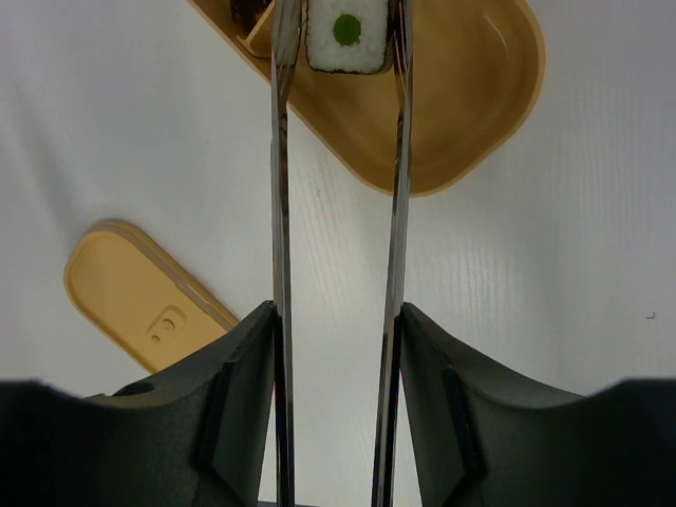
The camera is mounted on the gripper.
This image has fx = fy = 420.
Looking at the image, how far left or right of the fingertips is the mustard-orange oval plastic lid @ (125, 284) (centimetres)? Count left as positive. 16.7
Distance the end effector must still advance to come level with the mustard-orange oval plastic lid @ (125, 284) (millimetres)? 109
